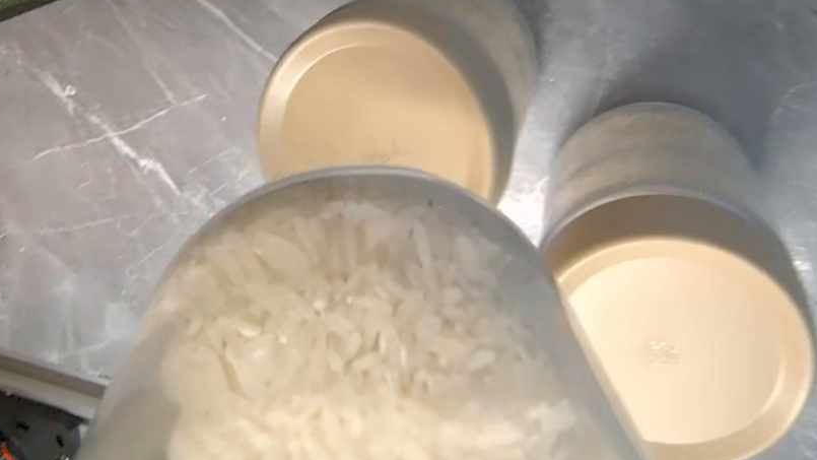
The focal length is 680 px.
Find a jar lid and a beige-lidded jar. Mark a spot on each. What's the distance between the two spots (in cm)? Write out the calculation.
Jar lid: pixel (677, 274), depth ≈ 19.7 cm
Beige-lidded jar: pixel (400, 83), depth ≈ 20.8 cm
Offset in the image plane ≈ 9.5 cm
Depth offset = 20.8 - 19.7 = 1.1 cm
Straight-line distance = sqrt(offset in the image plane^2 + depth offset^2) = sqrt(9.5^2 + 1.1^2) = 9.6 cm
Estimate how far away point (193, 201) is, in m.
0.40
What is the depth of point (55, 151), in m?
0.42
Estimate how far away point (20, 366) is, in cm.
50.4
